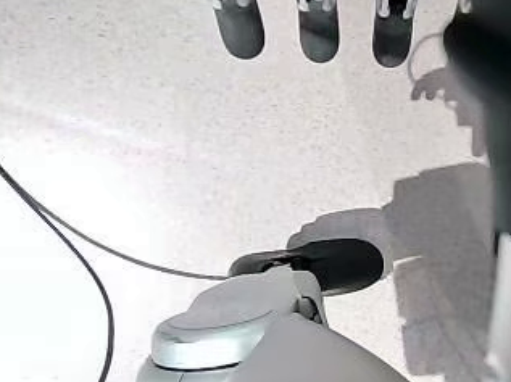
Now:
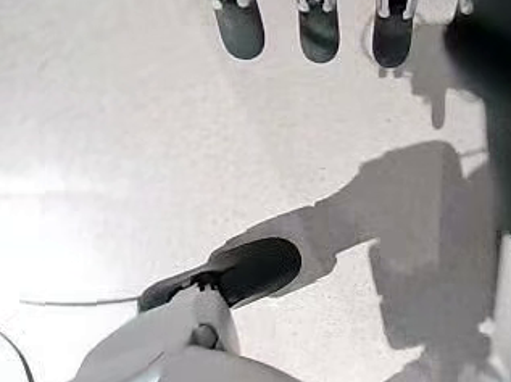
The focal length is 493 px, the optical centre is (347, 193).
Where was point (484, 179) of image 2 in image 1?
out of view
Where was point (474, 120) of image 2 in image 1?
out of view
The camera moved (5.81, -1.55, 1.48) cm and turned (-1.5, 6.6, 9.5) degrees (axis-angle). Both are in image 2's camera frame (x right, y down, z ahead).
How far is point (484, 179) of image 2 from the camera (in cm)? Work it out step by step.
Same point in image 1: out of view, so can't triangulate
Depth ~ 70.5 cm
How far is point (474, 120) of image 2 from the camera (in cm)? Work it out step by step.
Same point in image 1: out of view, so can't triangulate
Depth ~ 71.5 cm
